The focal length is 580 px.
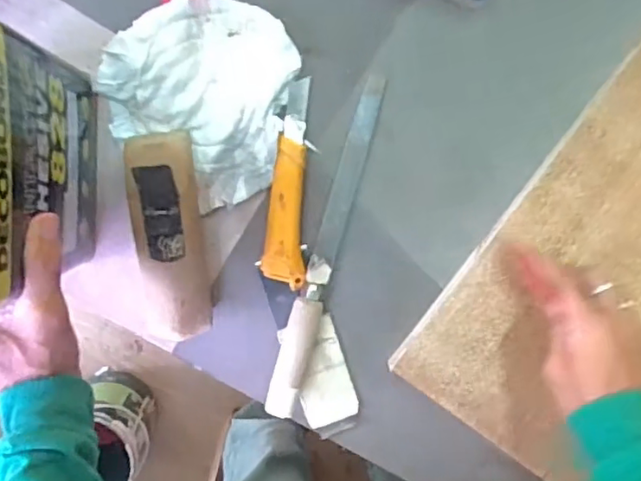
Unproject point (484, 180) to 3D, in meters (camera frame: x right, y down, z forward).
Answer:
(0.155, -0.057, 0.544)

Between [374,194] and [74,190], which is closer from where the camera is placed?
[74,190]

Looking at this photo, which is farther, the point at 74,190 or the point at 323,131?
the point at 323,131

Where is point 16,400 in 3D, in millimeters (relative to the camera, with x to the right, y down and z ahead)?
(-191, 101, 364)

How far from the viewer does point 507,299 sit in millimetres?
537

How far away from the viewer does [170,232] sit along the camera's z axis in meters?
0.511

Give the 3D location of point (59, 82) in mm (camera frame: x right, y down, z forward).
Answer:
(-179, -108, 397)

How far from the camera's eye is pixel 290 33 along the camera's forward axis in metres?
0.491

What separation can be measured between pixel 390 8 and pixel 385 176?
0.479 ft

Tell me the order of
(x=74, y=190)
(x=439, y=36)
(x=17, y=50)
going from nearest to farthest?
(x=17, y=50), (x=74, y=190), (x=439, y=36)

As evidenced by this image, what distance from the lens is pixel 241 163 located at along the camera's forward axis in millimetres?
514

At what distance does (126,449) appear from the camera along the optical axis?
0.992 m

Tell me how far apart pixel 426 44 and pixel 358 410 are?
34.5 cm

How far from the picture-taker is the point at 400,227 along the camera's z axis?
1.768ft

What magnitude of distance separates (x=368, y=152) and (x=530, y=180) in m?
0.153

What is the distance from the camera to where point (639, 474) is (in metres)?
0.381

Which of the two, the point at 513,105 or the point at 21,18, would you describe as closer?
the point at 21,18

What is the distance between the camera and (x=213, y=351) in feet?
1.755

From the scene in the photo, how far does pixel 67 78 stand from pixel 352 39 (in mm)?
235

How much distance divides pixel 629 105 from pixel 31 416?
540mm

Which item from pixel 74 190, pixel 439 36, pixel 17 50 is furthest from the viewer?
pixel 439 36

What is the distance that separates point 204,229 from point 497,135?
0.284 meters

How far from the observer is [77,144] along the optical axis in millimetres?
442
